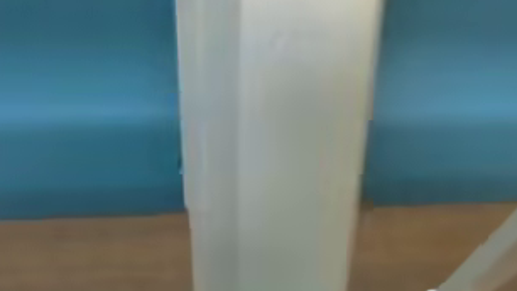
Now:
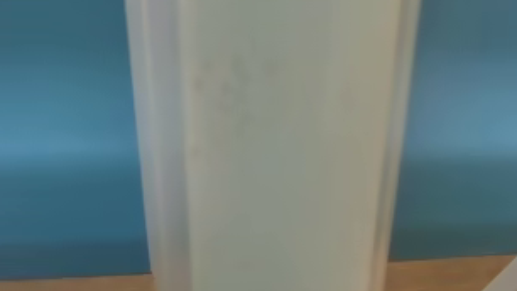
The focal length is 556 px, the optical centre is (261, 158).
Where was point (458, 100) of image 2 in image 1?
[440, 81]
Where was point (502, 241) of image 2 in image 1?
[474, 192]
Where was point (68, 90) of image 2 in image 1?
[144, 72]
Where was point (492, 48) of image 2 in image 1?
[467, 41]
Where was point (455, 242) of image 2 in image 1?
[437, 192]
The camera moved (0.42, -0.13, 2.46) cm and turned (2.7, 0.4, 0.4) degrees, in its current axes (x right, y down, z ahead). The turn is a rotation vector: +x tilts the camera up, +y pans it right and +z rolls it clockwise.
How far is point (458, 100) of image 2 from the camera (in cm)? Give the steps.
Same point in image 1: (440, 81)
Lens distortion: small
Corrected for the turn = (440, 81) rotated by (-2.7, -0.4, -0.4) degrees = (434, 106)
Parallax in x = 434 - 458 = -24 px
Pixels from centre = 434 - 261 = 173 px
Depth = (focal length × move right - pixels from centre × move ahead) / parallax = (556 × 0.42 - 173 × 2.46) / (-24) = (233.52 - 425.58) / (-24) = -192.06 / (-24) = 8.0 cm
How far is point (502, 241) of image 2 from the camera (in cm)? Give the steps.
Same point in image 1: (474, 192)
Lens distortion: small
Corrected for the turn = (474, 192) rotated by (-2.7, -0.4, -0.4) degrees = (471, 217)
Parallax in x = 471 - 502 = -31 px
Pixels from centre = 471 - 261 = 210 px
Depth = (focal length × move right - pixels from centre × move ahead) / parallax = (556 × 0.42 - 210 × 2.46) / (-31) = (233.52 - 516.6) / (-31) = -283.08 / (-31) = 9.1 cm
